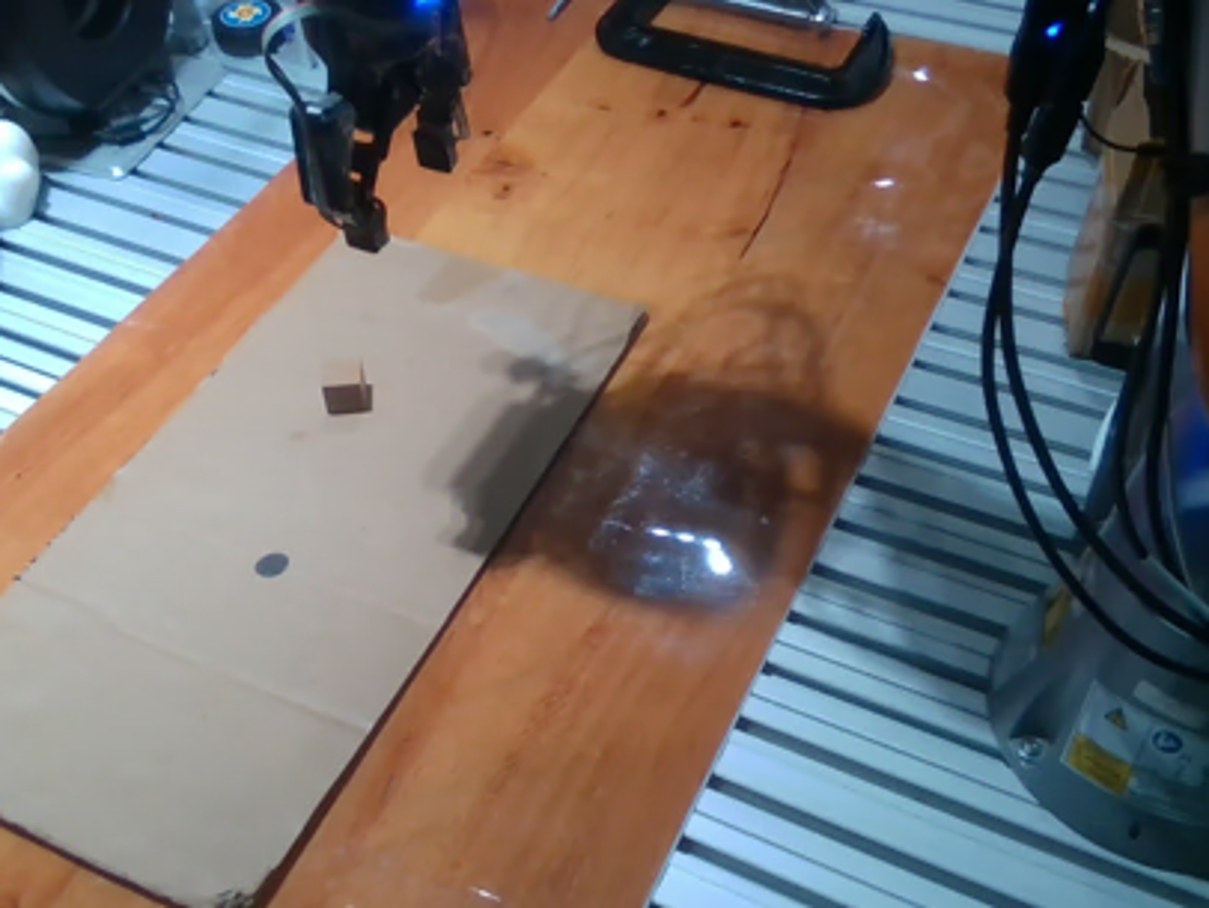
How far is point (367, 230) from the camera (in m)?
0.805
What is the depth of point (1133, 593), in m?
0.685
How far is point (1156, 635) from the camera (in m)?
0.679
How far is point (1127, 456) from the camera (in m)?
0.709
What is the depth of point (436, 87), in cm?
80.5
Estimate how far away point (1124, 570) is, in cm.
69.0
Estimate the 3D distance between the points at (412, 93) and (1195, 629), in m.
0.512
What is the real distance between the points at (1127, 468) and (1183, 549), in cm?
5.5
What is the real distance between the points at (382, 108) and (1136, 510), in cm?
45.6
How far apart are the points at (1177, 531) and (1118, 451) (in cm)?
6.2
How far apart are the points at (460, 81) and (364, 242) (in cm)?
12.1
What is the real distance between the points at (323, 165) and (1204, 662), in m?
0.523
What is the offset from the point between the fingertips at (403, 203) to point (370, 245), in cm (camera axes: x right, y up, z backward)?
-1.5, -3.2, 3.4
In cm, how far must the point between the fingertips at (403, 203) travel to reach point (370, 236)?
5.0
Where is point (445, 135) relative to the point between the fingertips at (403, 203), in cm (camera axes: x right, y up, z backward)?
2.5, 4.3, -0.4
